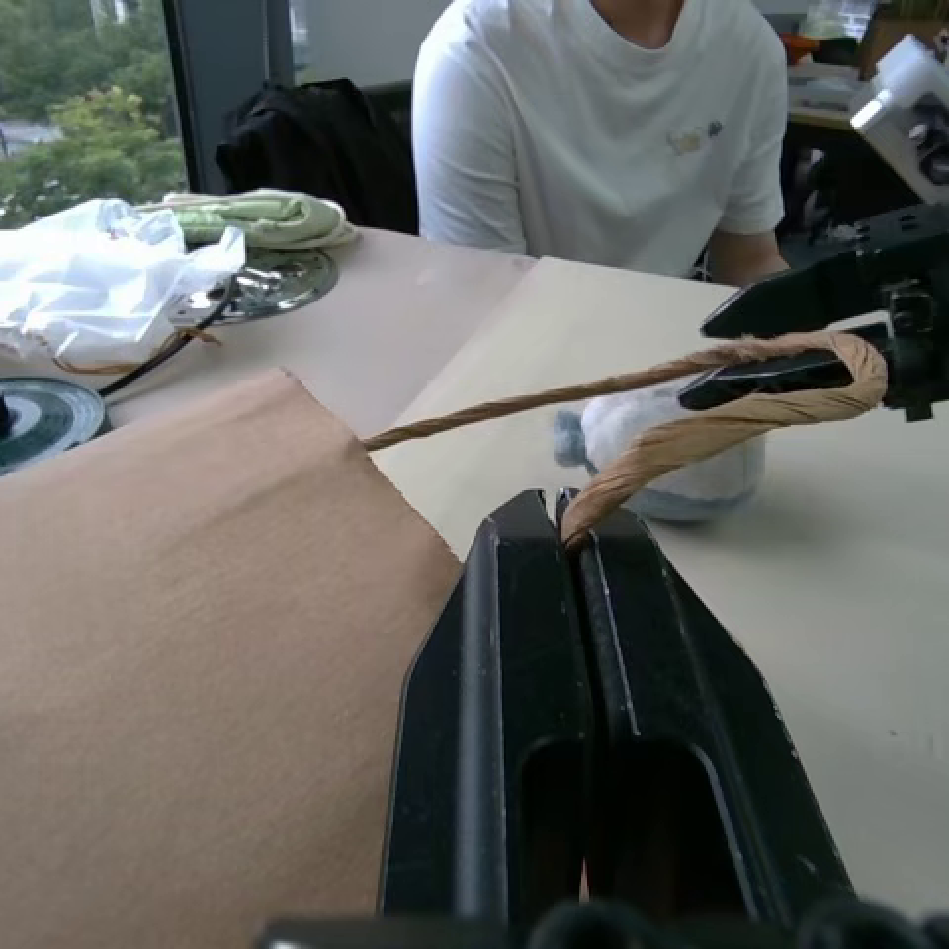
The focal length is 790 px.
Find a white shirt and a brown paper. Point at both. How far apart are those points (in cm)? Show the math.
White shirt: at (576, 143), depth: about 81.0 cm
Brown paper: at (256, 617), depth: about 12.2 cm
Difference in the image plane: about 40.2 cm
Depth difference = 81.0 - 12.2 = 68.8 cm
Straight-line distance = sqrt(difference in the image plane^2 + depth difference^2) = sqrt(40.2^2 + 68.8^2) = 79.7 cm
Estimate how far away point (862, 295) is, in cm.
27.3
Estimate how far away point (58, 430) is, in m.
0.414
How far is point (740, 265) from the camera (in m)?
0.919
